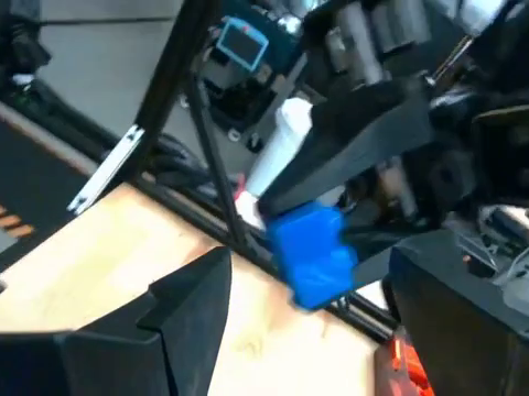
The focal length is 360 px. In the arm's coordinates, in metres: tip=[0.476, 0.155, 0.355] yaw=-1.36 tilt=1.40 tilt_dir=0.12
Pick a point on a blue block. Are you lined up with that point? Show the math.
Blue block: at (317, 260)
Going straight down, the gripper lands at: (294, 284)
Gap right in the picture ≈ 0.005 m
Gap up in the picture ≈ 0.007 m
Picture right, in the arm's axes = (cos(yaw), sin(yaw)) = (cos(-1.36), sin(-1.36)) = (0.209, -0.978)
Picture up, in the arm's axes = (-sin(yaw), cos(yaw)) = (0.978, 0.209)
Move = gap right × picture right + gap up × picture up = 0.005 × (0.209, -0.978) + 0.007 × (0.978, 0.209) = (0.008, -0.003) m
New position = tip + move = (0.476, 0.155) + (0.008, -0.003) = (0.484, 0.152) m
Distance to move = √(0.008² + (-0.003)²) = 0.009 m
Lined up (within 0.02 m)? 0.009 < 0.02, so yes
